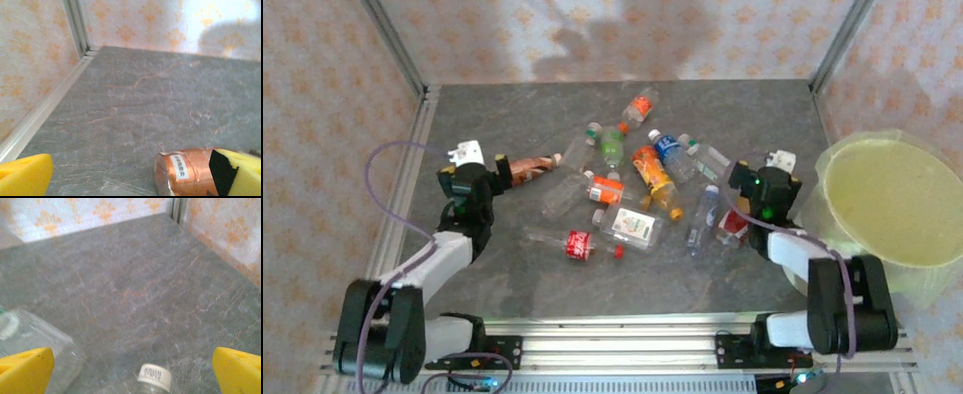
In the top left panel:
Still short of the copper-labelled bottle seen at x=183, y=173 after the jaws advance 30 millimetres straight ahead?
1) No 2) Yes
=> 2)
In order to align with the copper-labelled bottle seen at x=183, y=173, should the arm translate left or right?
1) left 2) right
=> 2)
